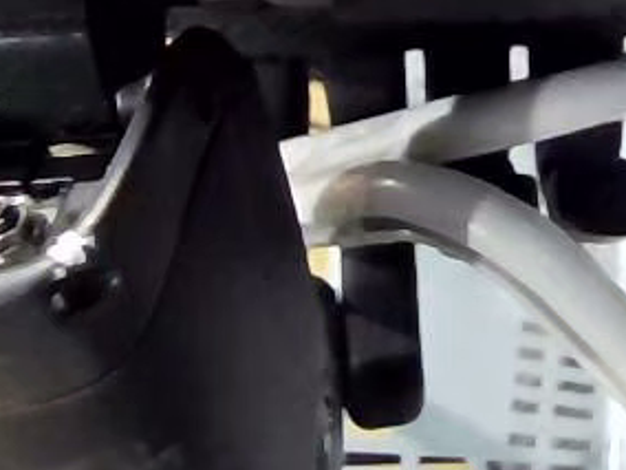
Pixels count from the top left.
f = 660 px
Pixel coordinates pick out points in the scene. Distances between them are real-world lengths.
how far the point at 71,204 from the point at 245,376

0.026 meters

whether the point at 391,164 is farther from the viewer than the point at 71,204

yes

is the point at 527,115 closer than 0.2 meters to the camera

yes

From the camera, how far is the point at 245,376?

0.071 meters

